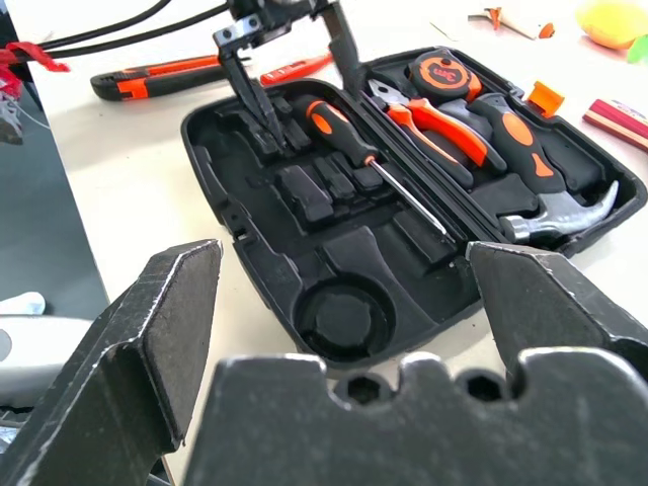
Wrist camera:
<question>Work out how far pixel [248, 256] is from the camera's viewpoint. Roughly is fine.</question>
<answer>About 0.24 meters.</answer>
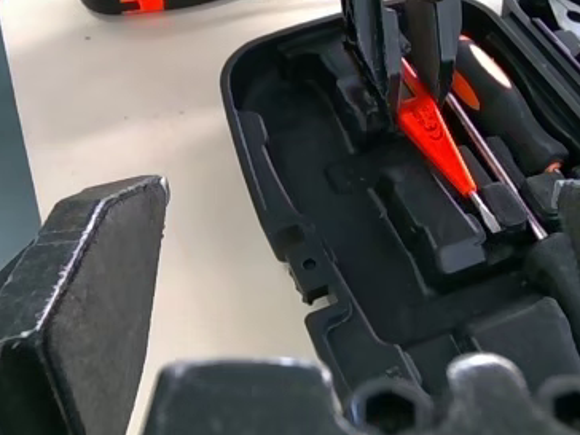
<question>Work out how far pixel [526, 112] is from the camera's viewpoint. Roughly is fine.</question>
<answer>About 0.26 meters.</answer>
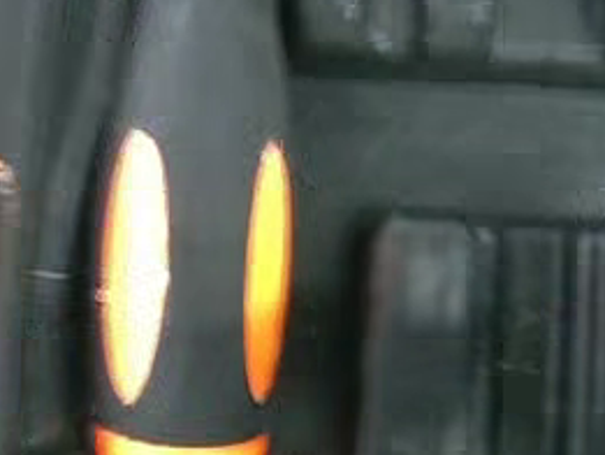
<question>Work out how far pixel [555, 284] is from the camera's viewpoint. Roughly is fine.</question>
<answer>About 0.11 meters.</answer>
